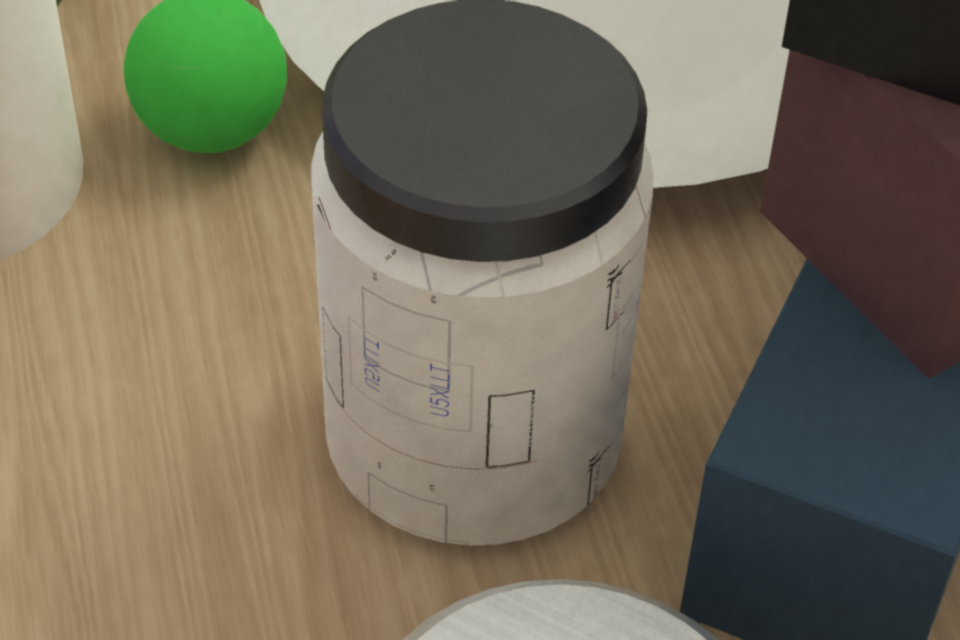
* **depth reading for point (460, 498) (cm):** 43.7
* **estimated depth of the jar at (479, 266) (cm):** 38.7
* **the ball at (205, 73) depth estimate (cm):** 50.9
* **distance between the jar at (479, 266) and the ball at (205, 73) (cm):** 14.9
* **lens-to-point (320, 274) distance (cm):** 41.9
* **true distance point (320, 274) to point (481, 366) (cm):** 4.2
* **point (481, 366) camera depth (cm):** 40.3
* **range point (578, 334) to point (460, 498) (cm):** 5.4
